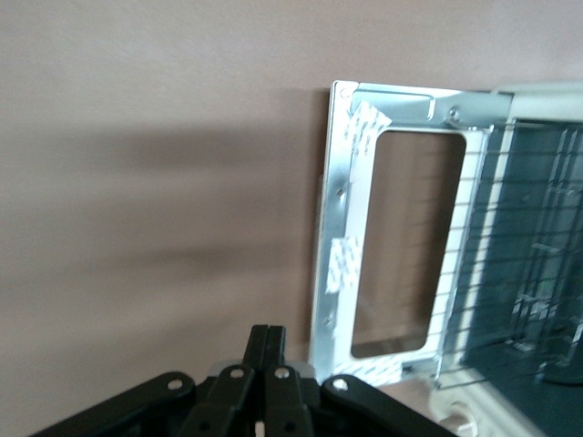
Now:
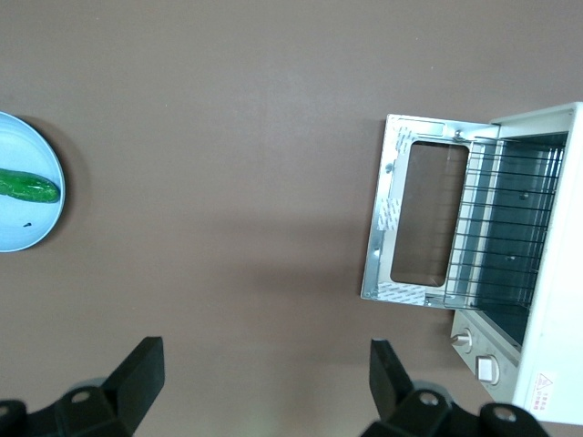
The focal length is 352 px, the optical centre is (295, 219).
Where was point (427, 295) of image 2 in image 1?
[404, 365]
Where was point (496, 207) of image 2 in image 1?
[499, 229]
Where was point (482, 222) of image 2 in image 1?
[478, 252]
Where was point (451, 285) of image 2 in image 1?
[434, 342]
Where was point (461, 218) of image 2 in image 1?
[449, 250]
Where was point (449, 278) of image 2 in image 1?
[431, 333]
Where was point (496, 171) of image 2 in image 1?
[502, 174]
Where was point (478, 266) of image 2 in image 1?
[470, 309]
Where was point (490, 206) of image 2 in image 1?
[490, 228]
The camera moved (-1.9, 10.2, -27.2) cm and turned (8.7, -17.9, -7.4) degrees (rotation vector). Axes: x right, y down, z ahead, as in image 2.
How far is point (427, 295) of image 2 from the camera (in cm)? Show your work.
In image 1: (404, 365)
Lens distortion: small
Corrected for the turn = (404, 365) rotated by (-8.7, 17.9, 7.4) degrees = (529, 490)
Disparity in y = 490 - 295 = 195 px
Pixels from centre = 490 - 219 = 271 px
Depth = (focal length * move down - pixels from centre * move ahead) / disparity = (352 * 10.2 - 271 * (-27.2)) / 195 = (3590.4 - (-7371.2)) / 195 = 10961.6 / 195 = 56.2 cm
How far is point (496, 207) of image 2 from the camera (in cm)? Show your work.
In image 1: (499, 229)
Lens distortion: small
Corrected for the turn = (499, 229) rotated by (-8.7, 17.9, 7.4) degrees = (686, 338)
Disparity in x = 686 - 496 = 190 px
Pixels from centre = 686 - 295 = 391 px
Depth = (focal length * move right - pixels from centre * move ahead) / disparity = (352 * (-1.9) - 391 * (-27.2)) / 190 = (-668.8 - (-10635.2)) / 190 = 9966.4 / 190 = 52.5 cm
